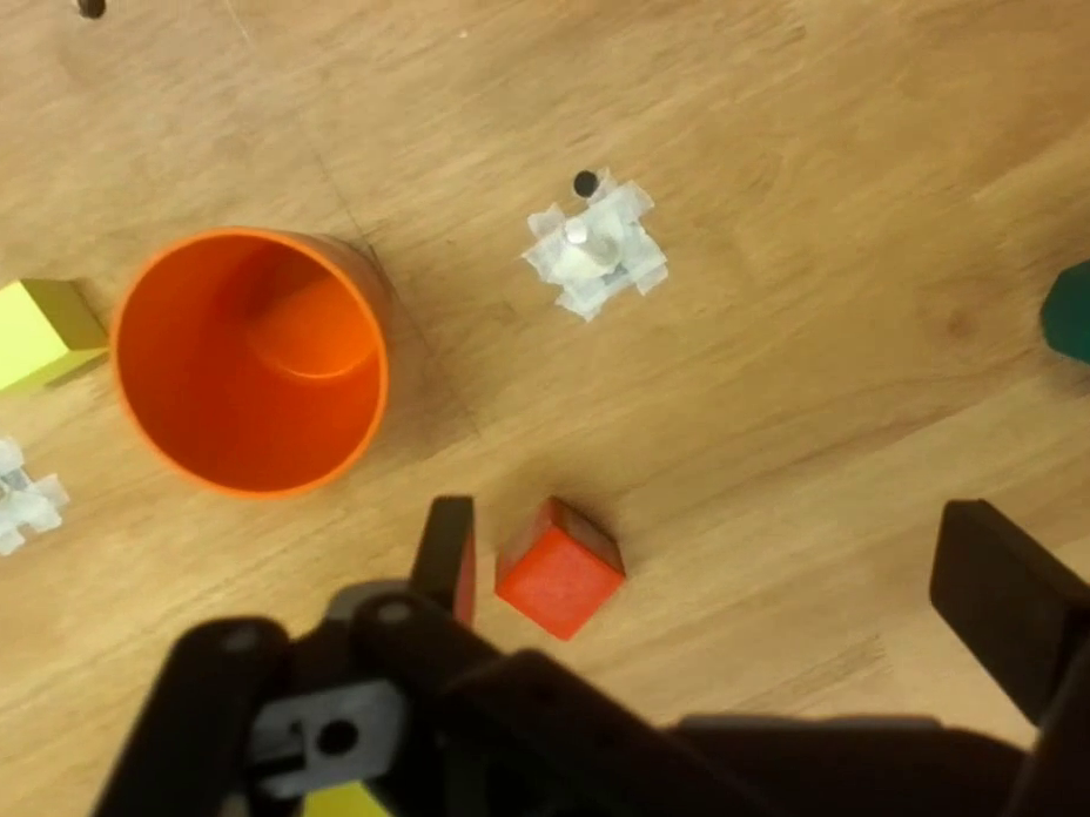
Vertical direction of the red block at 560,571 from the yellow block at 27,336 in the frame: down
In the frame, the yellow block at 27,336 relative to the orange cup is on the left.
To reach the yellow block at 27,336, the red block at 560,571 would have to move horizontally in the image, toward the left.
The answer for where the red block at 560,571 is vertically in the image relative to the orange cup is down.
